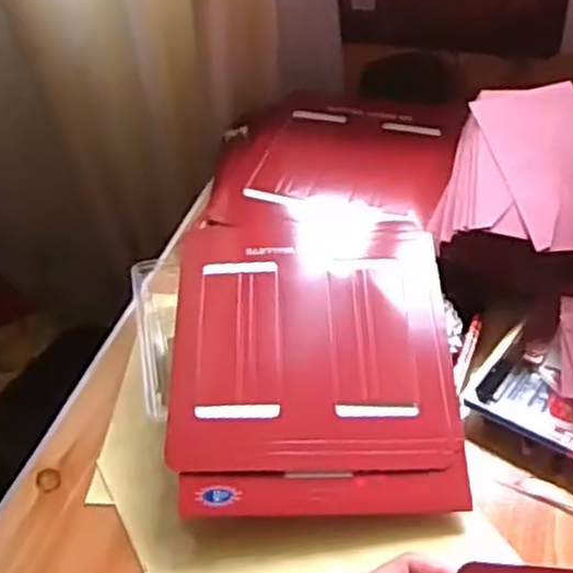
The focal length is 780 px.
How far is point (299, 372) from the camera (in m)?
0.573
